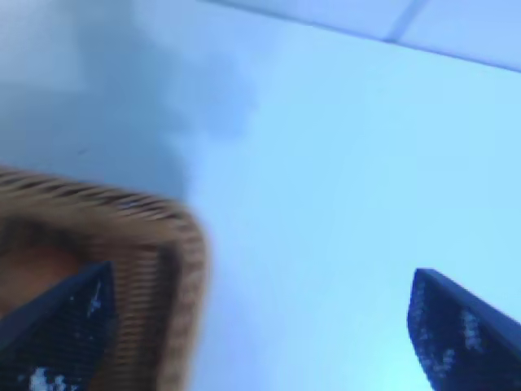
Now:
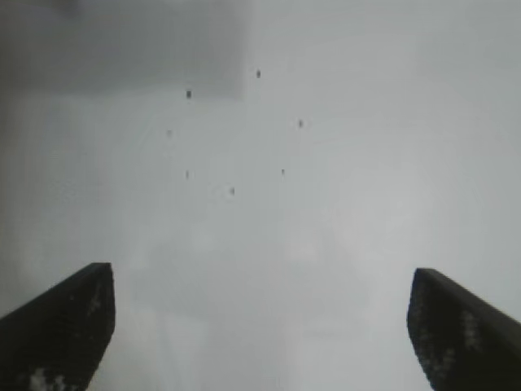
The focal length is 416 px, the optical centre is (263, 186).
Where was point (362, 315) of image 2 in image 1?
out of view
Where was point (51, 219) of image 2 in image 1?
out of view
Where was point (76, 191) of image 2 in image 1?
out of view
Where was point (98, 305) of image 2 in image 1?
on the gripper
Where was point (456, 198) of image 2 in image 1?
out of view
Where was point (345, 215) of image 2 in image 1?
out of view
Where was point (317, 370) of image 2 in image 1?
out of view
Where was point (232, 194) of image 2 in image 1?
out of view
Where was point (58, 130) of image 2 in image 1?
out of view
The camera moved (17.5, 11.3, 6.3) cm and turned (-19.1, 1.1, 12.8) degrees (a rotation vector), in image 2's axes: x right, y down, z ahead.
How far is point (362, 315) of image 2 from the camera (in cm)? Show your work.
Same point in image 1: out of view, so can't triangulate
Depth ≈ 32.8 cm
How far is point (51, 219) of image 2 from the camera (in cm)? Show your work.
Same point in image 1: out of view, so can't triangulate
Depth ≈ 30.6 cm
